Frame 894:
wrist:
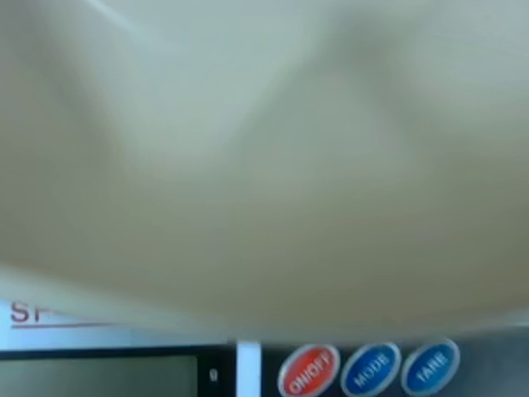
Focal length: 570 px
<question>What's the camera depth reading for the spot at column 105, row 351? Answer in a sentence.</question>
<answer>The depth of the spot at column 105, row 351 is 4.7 in.</answer>
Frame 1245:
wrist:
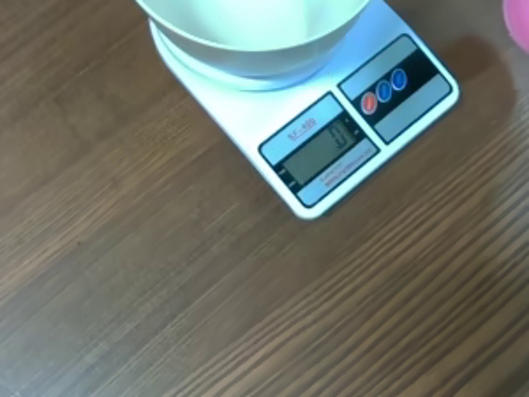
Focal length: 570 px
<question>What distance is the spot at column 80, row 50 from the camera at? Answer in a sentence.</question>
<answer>In camera coordinates, the spot at column 80, row 50 has a depth of 17.4 in.</answer>
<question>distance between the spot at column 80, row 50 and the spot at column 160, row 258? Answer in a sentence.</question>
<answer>The real-world distance between the spot at column 80, row 50 and the spot at column 160, row 258 is approximately 6.7 in.</answer>
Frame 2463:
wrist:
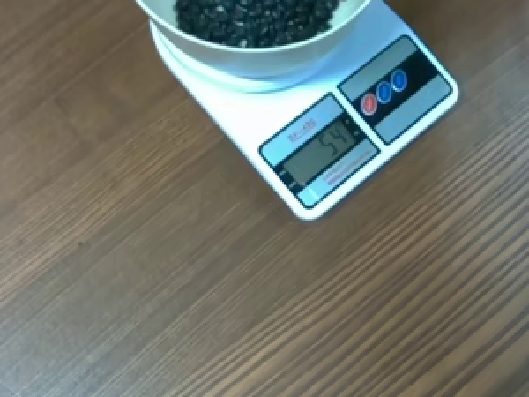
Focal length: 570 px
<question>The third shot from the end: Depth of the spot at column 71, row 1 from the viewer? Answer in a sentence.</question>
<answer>Measured from the camera, the spot at column 71, row 1 is 4.3 in away.</answer>
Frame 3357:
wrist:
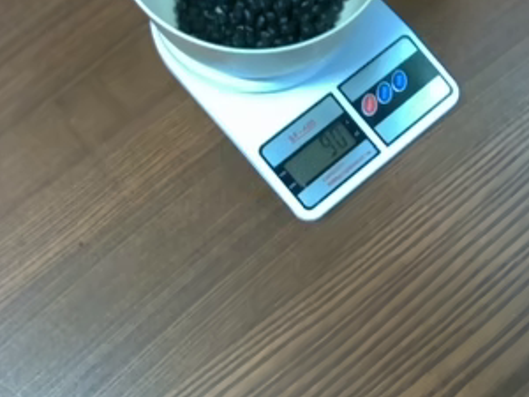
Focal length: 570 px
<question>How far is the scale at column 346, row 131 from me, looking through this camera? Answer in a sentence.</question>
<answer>Relative to the camera, the scale at column 346, row 131 sits at a depth of 15.7 in.</answer>
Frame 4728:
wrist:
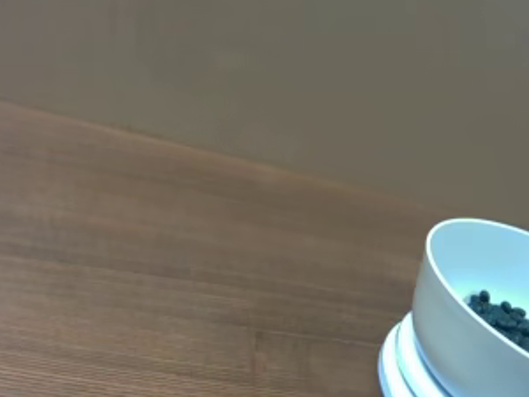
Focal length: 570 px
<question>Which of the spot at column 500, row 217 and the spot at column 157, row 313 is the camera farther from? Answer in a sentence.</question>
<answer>Of the spot at column 500, row 217 and the spot at column 157, row 313, the one sitting further away is the spot at column 500, row 217.</answer>
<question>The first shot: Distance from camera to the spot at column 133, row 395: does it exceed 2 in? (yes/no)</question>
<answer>Yes</answer>
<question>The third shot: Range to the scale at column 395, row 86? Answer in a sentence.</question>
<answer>Measured from the camera, the scale at column 395, row 86 is 16.0 in away.</answer>
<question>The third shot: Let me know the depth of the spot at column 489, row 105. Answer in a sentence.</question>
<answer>Judging by eye, the spot at column 489, row 105 is 16.6 in from the camera.</answer>
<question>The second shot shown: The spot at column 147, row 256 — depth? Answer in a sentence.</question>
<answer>The photo places the spot at column 147, row 256 at a depth of 15.6 in.</answer>
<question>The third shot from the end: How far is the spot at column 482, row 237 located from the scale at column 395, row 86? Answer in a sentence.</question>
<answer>The spot at column 482, row 237 and the scale at column 395, row 86 sit about 4.8 in from each other.</answer>
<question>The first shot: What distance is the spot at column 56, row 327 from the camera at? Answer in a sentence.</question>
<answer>Measured from the camera, the spot at column 56, row 327 is 4.6 in away.</answer>
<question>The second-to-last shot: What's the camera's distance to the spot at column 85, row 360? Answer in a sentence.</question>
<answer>The distance between the camera and the spot at column 85, row 360 comes out to 15.0 in.</answer>
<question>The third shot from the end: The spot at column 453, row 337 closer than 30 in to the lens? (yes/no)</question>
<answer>Yes</answer>
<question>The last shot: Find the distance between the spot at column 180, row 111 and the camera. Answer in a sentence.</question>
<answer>The range from the camera to the spot at column 180, row 111 is 23.7 in.</answer>
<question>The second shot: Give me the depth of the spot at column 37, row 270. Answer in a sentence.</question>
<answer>In camera coordinates, the spot at column 37, row 270 has a depth of 15.6 in.</answer>
